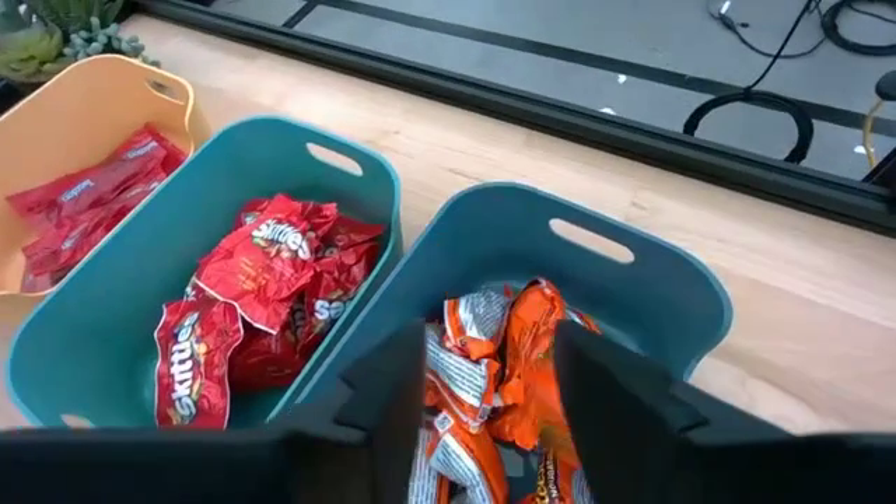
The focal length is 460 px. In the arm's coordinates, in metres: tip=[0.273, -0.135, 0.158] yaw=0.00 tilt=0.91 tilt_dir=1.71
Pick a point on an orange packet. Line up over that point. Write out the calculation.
Orange packet: at (462, 450)
Where the gripper would land: (521, 429)
Offset right in the picture ≈ -0.028 m
Offset up in the picture ≈ -0.009 m
Picture right, in the arm's axes = (cos(yaw), sin(yaw)) = (cos(0.00), sin(0.00)) = (1.000, 0.000)
Picture up, in the arm's axes = (-sin(yaw), cos(yaw)) = (0.000, 1.000)
Move = offset right × picture right + offset up × picture up = -0.028 × (1.000, 0.000) + (-0.009) × (0.000, 1.000) = (-0.028, -0.009) m
Target = tip + move = (0.273, -0.135) + (-0.028, -0.009) = (0.245, -0.144) m
Length of the move = √((-0.028)² + (-0.009)²) = 0.029 m
Lined up already (within 0.02 m)? 0.029 ≥ 0.02, so no
